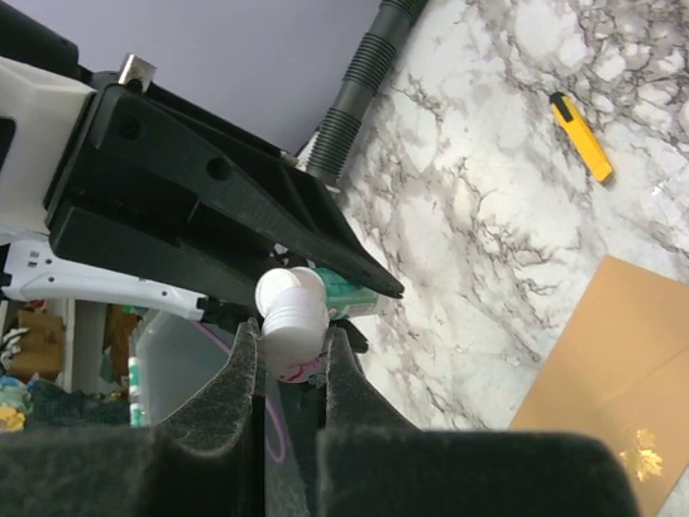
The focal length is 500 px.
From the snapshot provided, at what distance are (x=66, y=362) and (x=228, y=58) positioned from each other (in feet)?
6.586

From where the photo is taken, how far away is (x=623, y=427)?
13.44 inches

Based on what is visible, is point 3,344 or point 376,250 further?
point 3,344

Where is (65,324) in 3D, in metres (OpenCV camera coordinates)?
(-1.346, 0.317, 2.313)

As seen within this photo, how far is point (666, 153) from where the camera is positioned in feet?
1.217

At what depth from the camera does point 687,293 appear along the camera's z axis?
0.337 meters

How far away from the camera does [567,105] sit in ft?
1.426

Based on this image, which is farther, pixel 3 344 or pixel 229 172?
pixel 3 344

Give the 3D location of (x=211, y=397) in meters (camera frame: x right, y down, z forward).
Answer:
(-0.024, 0.025, 0.089)

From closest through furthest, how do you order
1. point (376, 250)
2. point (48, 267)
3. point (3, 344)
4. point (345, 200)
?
1. point (48, 267)
2. point (376, 250)
3. point (345, 200)
4. point (3, 344)

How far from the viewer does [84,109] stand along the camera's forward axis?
0.578ft

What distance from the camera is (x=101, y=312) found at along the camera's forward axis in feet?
8.759

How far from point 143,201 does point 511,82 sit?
41.7 cm

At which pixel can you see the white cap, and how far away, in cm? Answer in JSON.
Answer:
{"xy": [291, 319], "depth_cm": 13.4}

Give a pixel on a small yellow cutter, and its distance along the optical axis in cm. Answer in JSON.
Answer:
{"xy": [580, 135], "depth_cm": 41.6}

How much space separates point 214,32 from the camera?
24.95 inches

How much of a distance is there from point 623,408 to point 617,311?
0.069 metres

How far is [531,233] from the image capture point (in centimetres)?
43.5

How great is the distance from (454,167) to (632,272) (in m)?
0.210
